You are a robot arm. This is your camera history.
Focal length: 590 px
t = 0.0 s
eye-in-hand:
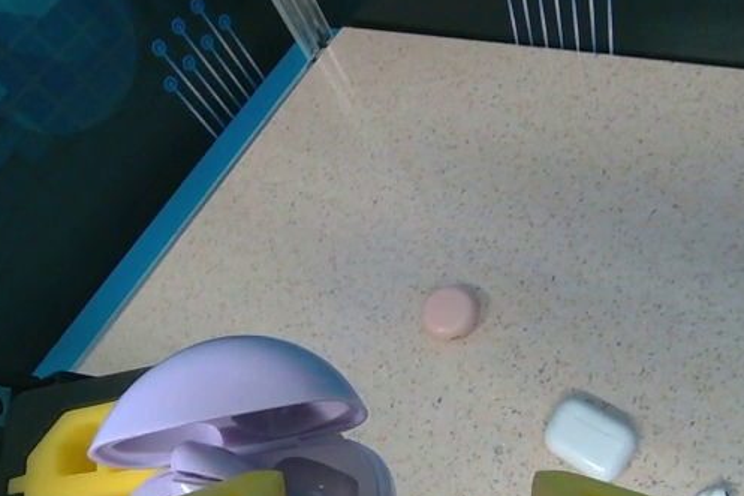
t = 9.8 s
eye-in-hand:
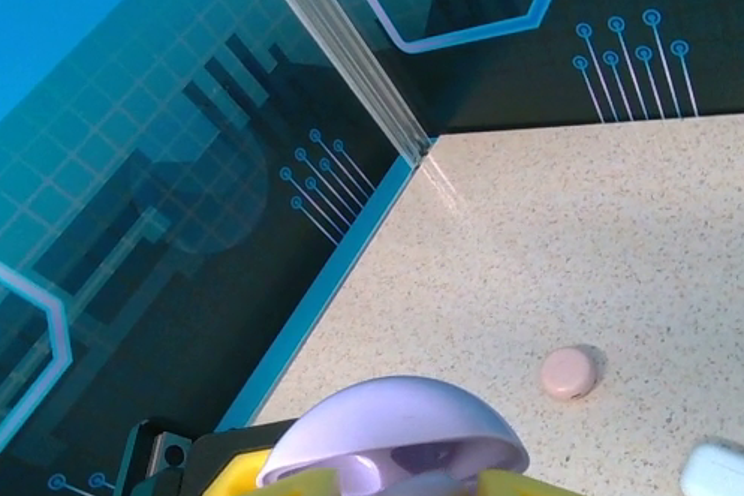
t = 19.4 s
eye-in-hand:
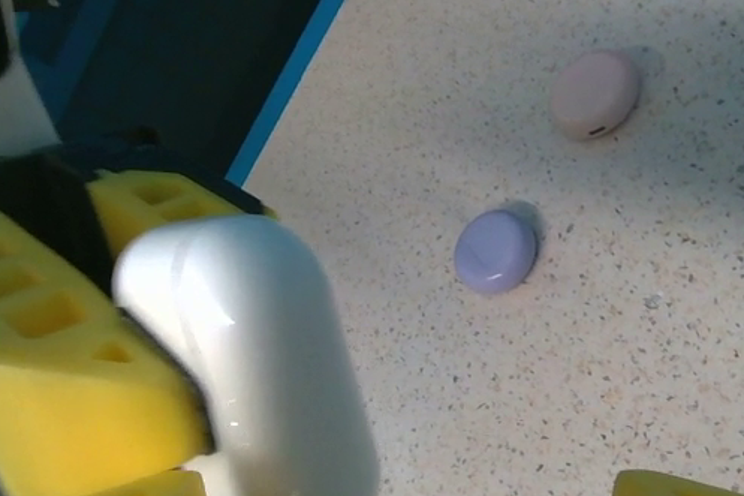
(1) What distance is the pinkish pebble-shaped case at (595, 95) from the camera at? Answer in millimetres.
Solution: 307
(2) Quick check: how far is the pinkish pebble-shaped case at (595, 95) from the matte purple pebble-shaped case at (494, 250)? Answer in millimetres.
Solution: 97
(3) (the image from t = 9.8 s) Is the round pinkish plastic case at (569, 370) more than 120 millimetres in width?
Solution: no
